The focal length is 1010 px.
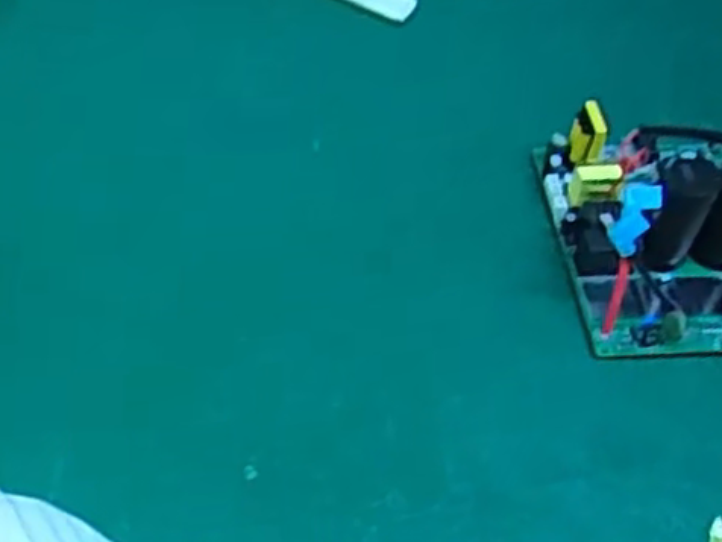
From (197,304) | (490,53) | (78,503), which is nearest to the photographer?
(78,503)

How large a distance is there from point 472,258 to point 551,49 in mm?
186

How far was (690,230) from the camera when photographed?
19.37 inches

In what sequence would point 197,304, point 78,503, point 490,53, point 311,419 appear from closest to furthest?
point 78,503 < point 311,419 < point 197,304 < point 490,53

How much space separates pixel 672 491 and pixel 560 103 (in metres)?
0.245

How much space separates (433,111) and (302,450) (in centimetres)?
23.9

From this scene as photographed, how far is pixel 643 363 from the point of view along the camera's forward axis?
46.6cm

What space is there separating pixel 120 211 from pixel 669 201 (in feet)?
0.892

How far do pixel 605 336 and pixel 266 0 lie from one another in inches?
11.94

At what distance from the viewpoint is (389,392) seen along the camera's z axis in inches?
17.68

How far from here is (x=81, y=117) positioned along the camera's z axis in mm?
570

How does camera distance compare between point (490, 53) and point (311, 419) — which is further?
point (490, 53)

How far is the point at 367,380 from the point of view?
0.452 metres

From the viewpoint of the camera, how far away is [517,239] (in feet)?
1.706

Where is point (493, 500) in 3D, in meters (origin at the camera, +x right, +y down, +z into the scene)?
(0.055, 0.095, 0.418)

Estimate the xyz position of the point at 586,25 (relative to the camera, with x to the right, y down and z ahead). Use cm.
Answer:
(14.2, -15.4, 66.6)

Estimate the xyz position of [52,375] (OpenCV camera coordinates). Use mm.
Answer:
(-136, 46, 437)

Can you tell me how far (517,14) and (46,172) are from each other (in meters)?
0.309

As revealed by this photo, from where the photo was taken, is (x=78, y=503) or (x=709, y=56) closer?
(x=78, y=503)

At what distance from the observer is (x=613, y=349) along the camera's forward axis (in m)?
0.467

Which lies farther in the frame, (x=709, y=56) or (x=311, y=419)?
(x=709, y=56)

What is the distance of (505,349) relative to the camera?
47.1 centimetres

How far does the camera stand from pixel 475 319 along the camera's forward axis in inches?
18.94
